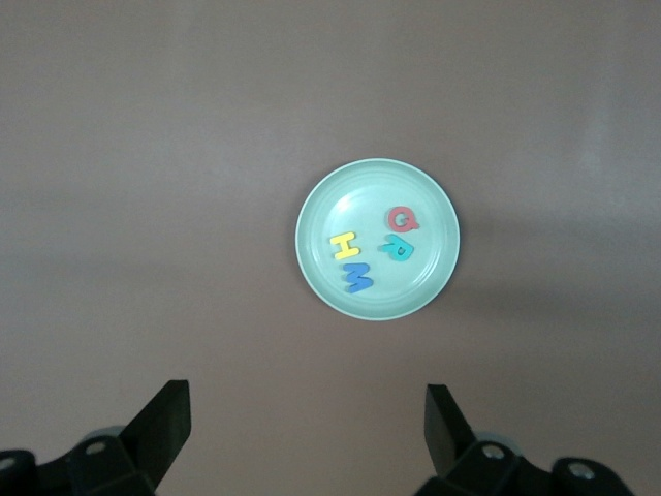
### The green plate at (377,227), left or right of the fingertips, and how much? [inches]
right by 2.6

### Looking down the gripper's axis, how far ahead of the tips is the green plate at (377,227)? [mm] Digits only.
350

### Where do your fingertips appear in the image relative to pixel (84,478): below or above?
above

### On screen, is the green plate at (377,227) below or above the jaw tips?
above

